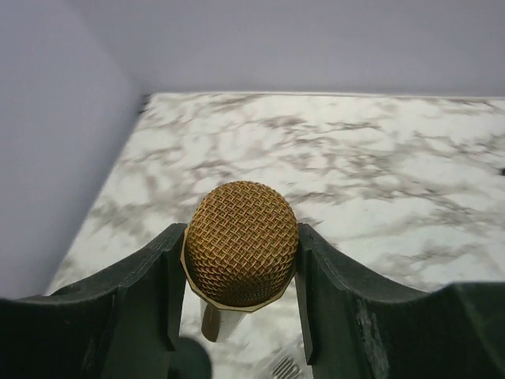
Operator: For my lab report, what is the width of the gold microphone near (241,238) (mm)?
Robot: approx. 43 mm
